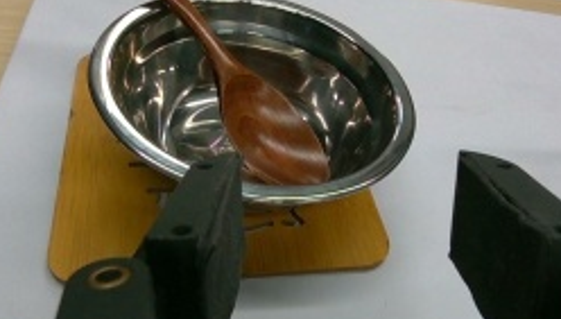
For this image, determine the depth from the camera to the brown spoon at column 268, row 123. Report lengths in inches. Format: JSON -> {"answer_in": 9.0}
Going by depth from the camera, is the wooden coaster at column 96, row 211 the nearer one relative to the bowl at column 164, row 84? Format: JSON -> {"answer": true}
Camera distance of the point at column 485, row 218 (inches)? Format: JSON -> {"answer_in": 3.4}
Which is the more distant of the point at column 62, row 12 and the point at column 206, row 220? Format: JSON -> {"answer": "point at column 62, row 12"}
